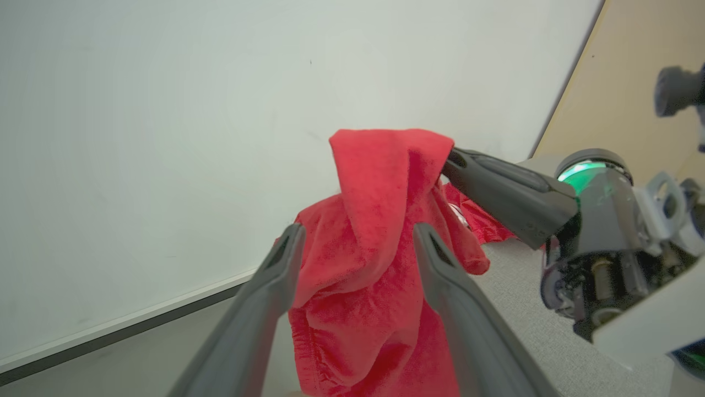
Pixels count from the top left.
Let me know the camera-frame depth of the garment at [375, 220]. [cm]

11.2

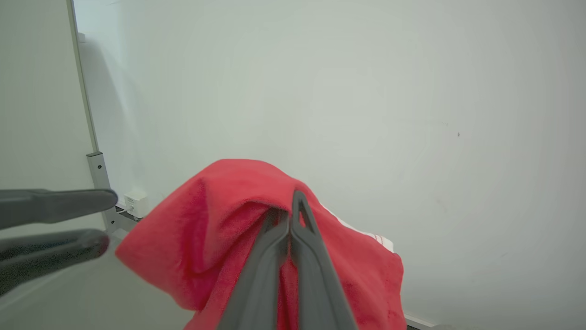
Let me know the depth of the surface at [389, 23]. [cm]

34.8

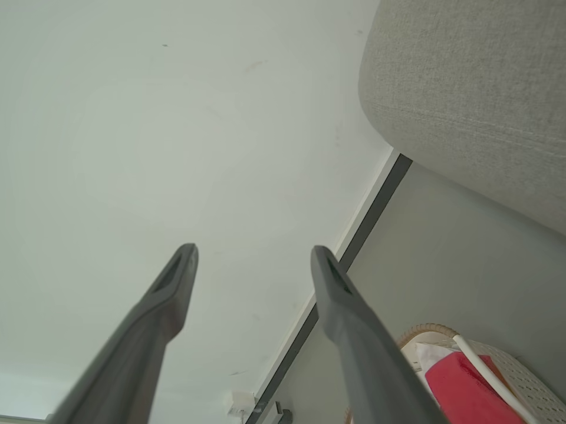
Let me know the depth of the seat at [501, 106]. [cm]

19.8

